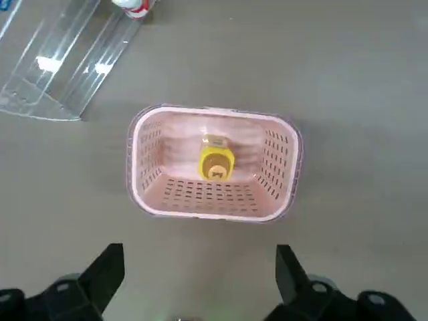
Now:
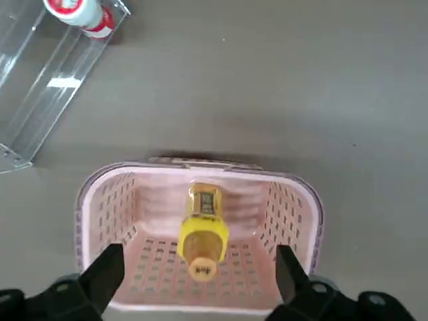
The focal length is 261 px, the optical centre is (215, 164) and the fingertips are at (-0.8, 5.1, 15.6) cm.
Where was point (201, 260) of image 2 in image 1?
[216, 167]
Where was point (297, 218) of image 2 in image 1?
[284, 152]
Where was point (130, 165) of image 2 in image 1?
[166, 105]
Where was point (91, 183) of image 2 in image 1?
[139, 118]
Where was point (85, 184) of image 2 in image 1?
[135, 119]
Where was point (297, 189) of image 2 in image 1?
[284, 127]
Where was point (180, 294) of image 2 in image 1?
[198, 208]
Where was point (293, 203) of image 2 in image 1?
[282, 142]
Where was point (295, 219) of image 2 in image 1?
[283, 153]
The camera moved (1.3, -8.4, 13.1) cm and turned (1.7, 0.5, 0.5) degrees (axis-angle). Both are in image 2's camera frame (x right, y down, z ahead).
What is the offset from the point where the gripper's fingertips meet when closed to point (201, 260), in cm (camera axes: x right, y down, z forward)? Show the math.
Same point in image 1: (216, 167)
Lens distortion: small
With the camera's turn undone = (216, 167) rotated by (-1.7, -0.5, -0.5) degrees = (214, 175)
Disparity in y = 175 - 260 = -85 px
Pixels from centre = 175 - 164 = 11 px
Depth = (focal length * move down - pixels from centre * move ahead) / disparity = (261 * (-8.4) - 11 * 13.1) / (-85) = (-2192.4 - 144.1) / (-85) = -2336.5 / (-85) = 27.5 cm
Right of the camera = (x - centre x) * depth / focal length = (201 - 215) * 27.5 / 261 = -1.5 cm
Down from the camera = (y - centre y) * depth / focal length = (260 - 164) * 27.5 / 261 = 10.1 cm
From the fingertips = (right, down, depth) - fingertips = (-1.5, 10.1, 27.5) - (-0.8, 5.1, 15.6) = (-0.7, 5.0, 11.9) cm
Would closing now pinch that exact spot? no
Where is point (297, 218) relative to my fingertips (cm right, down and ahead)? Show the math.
Same point in image 1: (284, 152)
Lens distortion: small
With the camera's turn undone = (284, 152) rotated by (-1.7, -0.5, -0.5) degrees = (281, 159)
Disparity in y = 159 - 218 = -59 px
Pixels from centre = 159 - 164 = -5 px
Depth = (focal length * move down - pixels from centre * move ahead) / disparity = (261 * (-8.4) - (-5) * 13.1) / (-59) = (-2192.4 - (-65.5)) / (-59) = -2126.9 / (-59) = 36.0 cm
Right of the camera = (x - centre x) * depth / focal length = (297 - 215) * 36.0 / 261 = 11.3 cm
Down from the camera = (y - centre y) * depth / focal length = (218 - 164) * 36.0 / 261 = 7.4 cm
From the fingertips = (right, down, depth) - fingertips = (11.3, 7.4, 36.0) - (-0.8, 5.1, 15.6) = (12.1, 2.3, 20.4) cm
Would closing now pinch that exact spot? no
